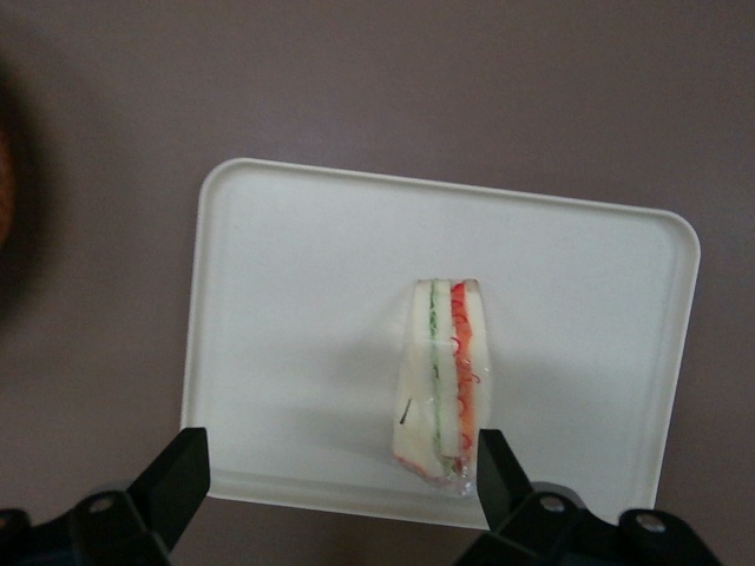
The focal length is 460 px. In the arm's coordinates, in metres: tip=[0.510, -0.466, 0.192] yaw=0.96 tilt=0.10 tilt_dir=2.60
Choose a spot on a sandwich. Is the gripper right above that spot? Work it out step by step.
Sandwich: pixel (446, 377)
Going straight down, the gripper lands at: (366, 340)
Gap right in the image ≈ 0.057 m
Gap up in the image ≈ -0.019 m
Image right, in the arm's axes = (cos(yaw), sin(yaw)) = (cos(0.96), sin(0.96)) = (0.574, 0.819)
Image up, in the arm's axes = (-sin(yaw), cos(yaw)) = (-0.819, 0.574)
Move = gap right * image right + gap up * image up = 0.057 * (0.574, 0.819) + (-0.019) * (-0.819, 0.574) = (0.048, 0.036) m
Target = tip + move = (0.510, -0.466) + (0.048, 0.036) = (0.558, -0.430) m
Length of the move = sqrt(0.048^2 + 0.036^2) = 0.060 m
Lined up (within 0.02 m)? 0.060 >= 0.02, so no
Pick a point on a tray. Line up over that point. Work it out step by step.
Tray: pixel (295, 295)
Going straight down, the gripper lands at: (366, 340)
Gap right in the image ≈ -0.054 m
Gap up in the image ≈ 0.037 m
Image right, in the arm's axes = (cos(yaw), sin(yaw)) = (cos(0.96), sin(0.96)) = (0.574, 0.819)
Image up, in the arm's axes = (-sin(yaw), cos(yaw)) = (-0.819, 0.574)
Move = gap right * image right + gap up * image up = -0.054 * (0.574, 0.819) + 0.037 * (-0.819, 0.574) = (-0.061, -0.023) m
Target = tip + move = (0.510, -0.466) + (-0.061, -0.023) = (0.449, -0.489) m
Length of the move = sqrt((-0.061)^2 + (-0.023)^2) = 0.065 m
Lined up before moving (within 0.02 m)? 0.065 >= 0.02, so no
